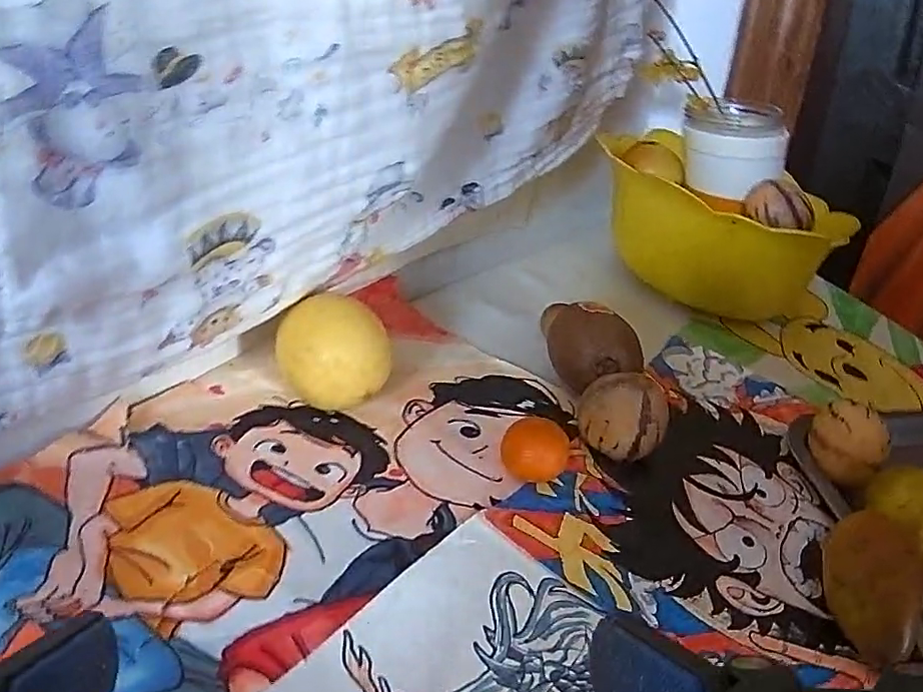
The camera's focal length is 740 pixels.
[request] In the image, should the white jar move up or down to reach the small orange seen at x=534, y=446? Answer in JSON.
[reply] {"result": "down"}
[request] Which way along the image's horizontal axis does the small orange seen at x=534, y=446 need to go to meet the white jar? Reply with left or right. Answer in JSON.
[reply] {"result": "right"}
[request] Is the width of the small orange seen at x=534, y=446 small enough for fingers that open to 8 cm? Answer in JSON.
[reply] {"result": true}
